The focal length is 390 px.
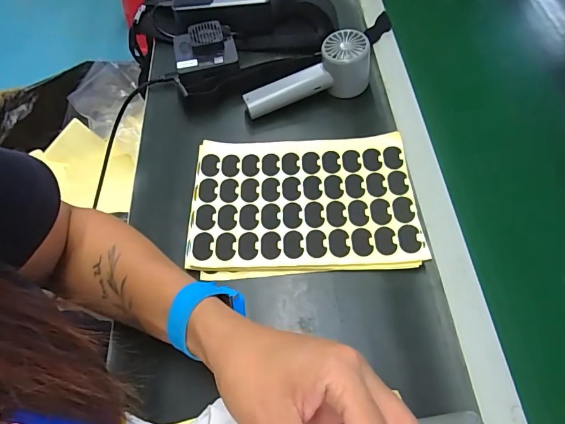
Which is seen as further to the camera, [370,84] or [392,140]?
[370,84]

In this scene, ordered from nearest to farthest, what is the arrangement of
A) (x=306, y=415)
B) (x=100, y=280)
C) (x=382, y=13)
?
1. (x=306, y=415)
2. (x=100, y=280)
3. (x=382, y=13)

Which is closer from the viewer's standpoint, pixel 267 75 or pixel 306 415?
pixel 306 415

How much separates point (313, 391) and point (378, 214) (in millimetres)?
229

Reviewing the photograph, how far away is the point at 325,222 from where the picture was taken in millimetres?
384

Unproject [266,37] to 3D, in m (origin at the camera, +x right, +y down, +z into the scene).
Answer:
(-0.022, -0.246, 0.546)

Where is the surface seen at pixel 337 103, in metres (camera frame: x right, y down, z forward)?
(0.069, -0.136, 0.483)

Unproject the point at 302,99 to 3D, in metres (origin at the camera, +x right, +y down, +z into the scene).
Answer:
(0.025, -0.137, 0.473)

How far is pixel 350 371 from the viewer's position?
0.19 meters

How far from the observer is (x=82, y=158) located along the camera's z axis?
907 millimetres

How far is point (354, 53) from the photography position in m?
0.44

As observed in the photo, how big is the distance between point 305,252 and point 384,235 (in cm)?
7.8

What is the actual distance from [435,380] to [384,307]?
69 millimetres

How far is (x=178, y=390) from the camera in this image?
0.34 m

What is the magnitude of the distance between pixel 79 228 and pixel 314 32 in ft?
1.29

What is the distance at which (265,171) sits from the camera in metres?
0.42

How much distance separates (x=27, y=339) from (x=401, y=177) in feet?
1.13

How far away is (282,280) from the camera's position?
1.213 feet

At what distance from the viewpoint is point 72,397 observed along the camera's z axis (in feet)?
0.61

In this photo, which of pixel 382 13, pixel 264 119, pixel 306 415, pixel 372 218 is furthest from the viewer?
pixel 382 13

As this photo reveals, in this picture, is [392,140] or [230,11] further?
[230,11]

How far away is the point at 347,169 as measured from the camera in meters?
0.42

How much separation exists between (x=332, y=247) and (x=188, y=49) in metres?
0.32
